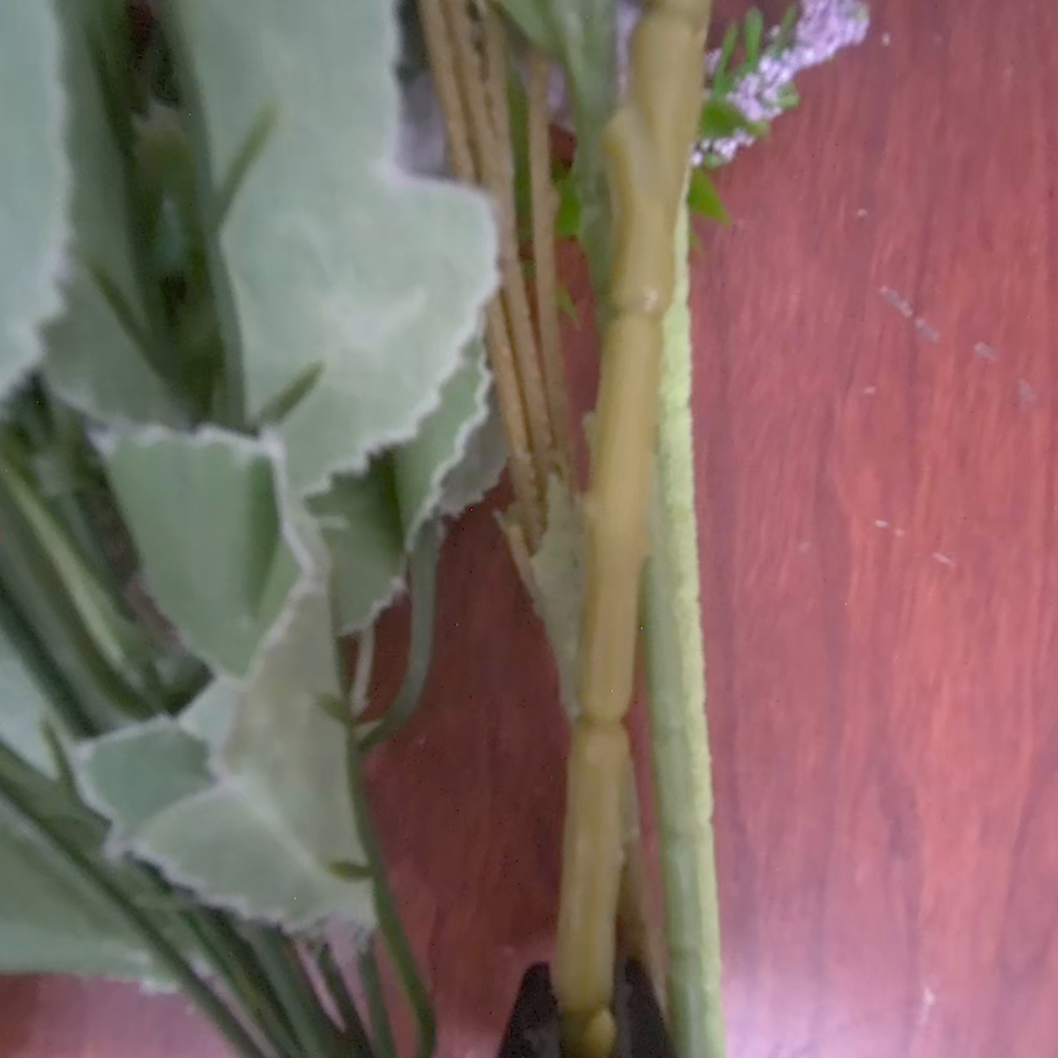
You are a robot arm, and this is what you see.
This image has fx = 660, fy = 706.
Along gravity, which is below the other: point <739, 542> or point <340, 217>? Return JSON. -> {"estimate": "point <739, 542>"}
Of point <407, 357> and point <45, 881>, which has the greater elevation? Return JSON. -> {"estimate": "point <407, 357>"}
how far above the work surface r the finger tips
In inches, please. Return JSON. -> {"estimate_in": 0.6}
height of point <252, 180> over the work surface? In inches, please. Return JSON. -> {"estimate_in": 2.1}
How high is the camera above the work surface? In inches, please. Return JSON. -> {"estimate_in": 4.3}
